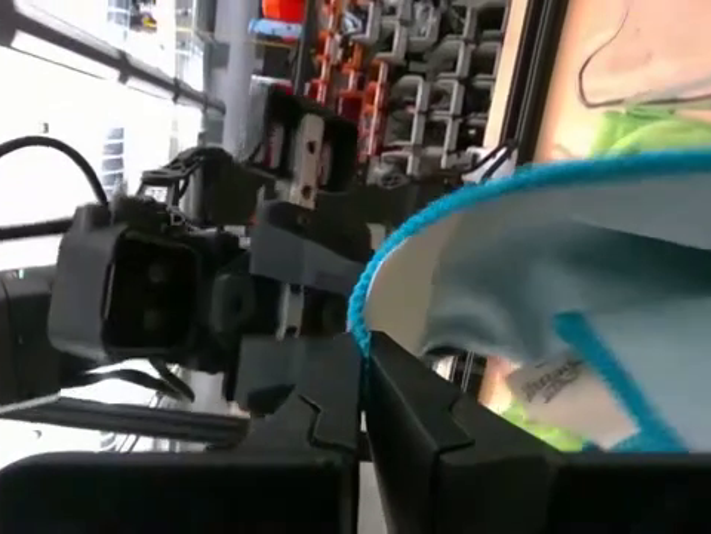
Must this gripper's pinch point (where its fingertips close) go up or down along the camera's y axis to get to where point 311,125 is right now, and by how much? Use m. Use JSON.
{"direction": "up", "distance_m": 0.080}

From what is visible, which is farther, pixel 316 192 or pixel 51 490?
pixel 316 192

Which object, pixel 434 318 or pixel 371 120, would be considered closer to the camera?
pixel 434 318

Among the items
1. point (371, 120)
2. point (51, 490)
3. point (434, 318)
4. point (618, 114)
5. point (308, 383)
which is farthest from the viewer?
point (371, 120)

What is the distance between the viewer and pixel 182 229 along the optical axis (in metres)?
0.18

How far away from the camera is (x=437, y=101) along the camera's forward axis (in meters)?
2.20

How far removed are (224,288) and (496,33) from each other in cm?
234.3

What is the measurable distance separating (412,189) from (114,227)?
0.48 m

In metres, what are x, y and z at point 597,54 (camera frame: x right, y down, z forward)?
(0.243, -0.215, 0.505)

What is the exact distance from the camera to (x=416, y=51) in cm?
219.0

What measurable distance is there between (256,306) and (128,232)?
2.23 inches

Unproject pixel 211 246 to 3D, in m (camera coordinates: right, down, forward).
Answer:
(-0.060, -0.008, 0.193)

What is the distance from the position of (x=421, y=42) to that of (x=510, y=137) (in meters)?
1.72

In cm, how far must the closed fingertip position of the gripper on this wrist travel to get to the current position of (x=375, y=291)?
1.7

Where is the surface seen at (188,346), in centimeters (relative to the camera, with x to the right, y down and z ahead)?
(-6.7, 3.2, 18.5)

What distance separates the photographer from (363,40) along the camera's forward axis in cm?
215.3

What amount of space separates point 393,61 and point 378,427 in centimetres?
231.0

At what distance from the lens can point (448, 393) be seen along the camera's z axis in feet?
0.25

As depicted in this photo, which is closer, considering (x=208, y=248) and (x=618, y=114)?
(x=208, y=248)

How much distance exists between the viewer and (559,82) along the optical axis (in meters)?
0.58

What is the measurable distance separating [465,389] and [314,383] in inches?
25.83

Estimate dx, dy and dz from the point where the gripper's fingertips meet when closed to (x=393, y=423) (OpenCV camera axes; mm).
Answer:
(5, 6, -31)

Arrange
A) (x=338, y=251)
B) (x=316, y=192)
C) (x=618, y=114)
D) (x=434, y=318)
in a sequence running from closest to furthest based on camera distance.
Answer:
(x=434, y=318)
(x=338, y=251)
(x=316, y=192)
(x=618, y=114)

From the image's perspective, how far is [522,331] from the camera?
0.463 ft

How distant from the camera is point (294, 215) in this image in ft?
0.59

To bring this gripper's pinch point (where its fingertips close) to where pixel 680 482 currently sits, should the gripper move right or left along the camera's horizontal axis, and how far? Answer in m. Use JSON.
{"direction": "right", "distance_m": 0.023}

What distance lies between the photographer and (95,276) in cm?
16.1
